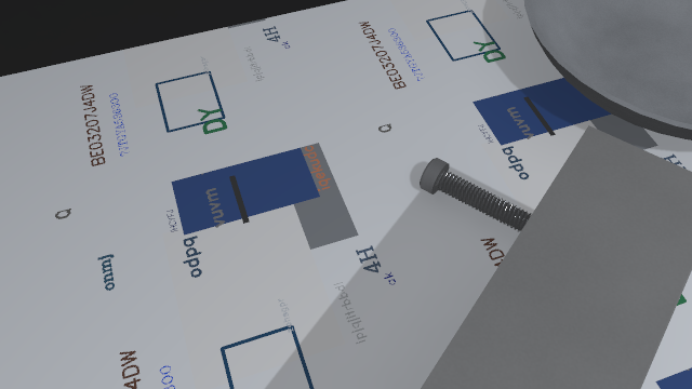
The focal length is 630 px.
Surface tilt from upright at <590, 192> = 90 degrees
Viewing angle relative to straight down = 36 degrees
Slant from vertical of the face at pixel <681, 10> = 61 degrees
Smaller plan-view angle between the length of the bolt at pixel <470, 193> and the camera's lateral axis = 35 degrees
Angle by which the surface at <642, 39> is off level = 0 degrees
